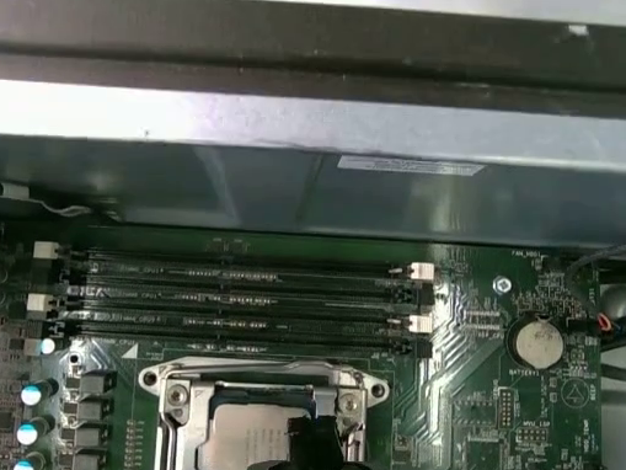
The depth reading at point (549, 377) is 211 mm.
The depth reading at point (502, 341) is 211 mm.
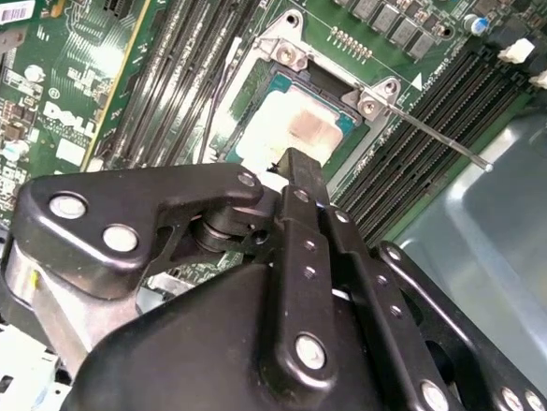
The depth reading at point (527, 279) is 148 mm.
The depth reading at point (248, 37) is 163 mm.
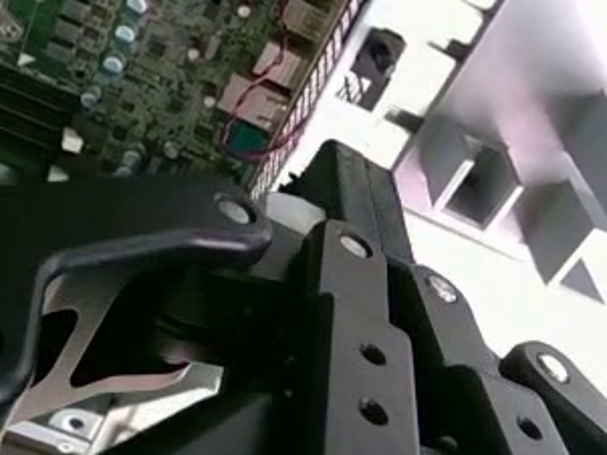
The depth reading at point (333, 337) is 92 mm.
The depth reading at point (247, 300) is 110 mm.
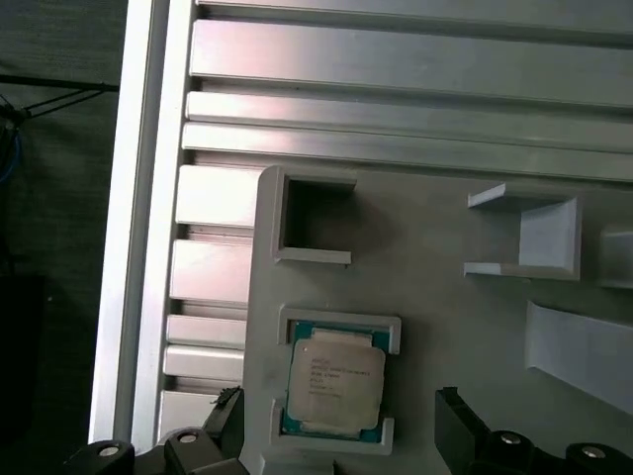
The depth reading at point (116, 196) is 209 mm.
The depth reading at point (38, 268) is 1048 mm.
